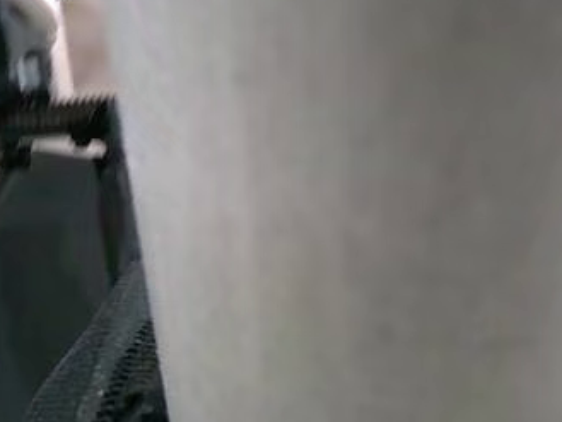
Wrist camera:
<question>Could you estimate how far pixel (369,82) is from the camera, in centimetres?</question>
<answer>approx. 4.7 centimetres</answer>
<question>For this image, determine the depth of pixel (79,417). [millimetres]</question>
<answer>approx. 63 millimetres</answer>
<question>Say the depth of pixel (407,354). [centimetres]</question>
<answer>approx. 5.6 centimetres</answer>
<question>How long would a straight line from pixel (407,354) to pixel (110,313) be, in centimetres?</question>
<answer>approx. 3.3 centimetres</answer>
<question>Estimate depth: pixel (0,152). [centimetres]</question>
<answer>approx. 20.0 centimetres</answer>
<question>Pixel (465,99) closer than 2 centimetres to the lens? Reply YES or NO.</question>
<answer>NO</answer>
